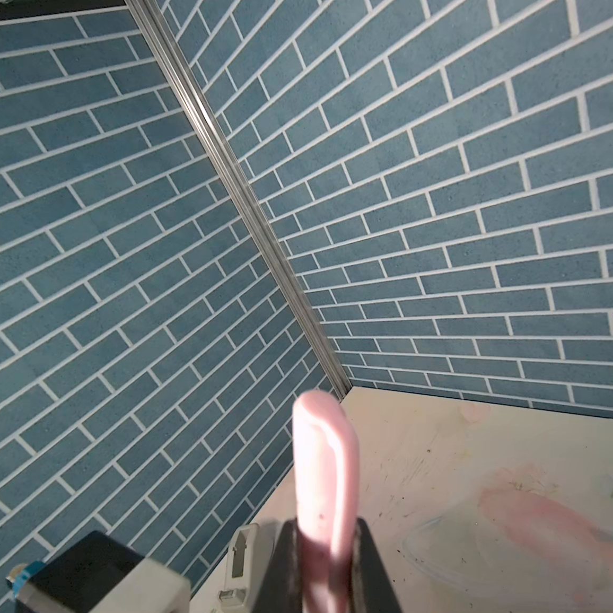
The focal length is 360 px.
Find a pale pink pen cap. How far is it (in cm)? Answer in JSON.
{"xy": [324, 431], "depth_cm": 7.7}
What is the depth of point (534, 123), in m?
0.394
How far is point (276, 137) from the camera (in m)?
0.625
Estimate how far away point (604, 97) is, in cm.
34.9
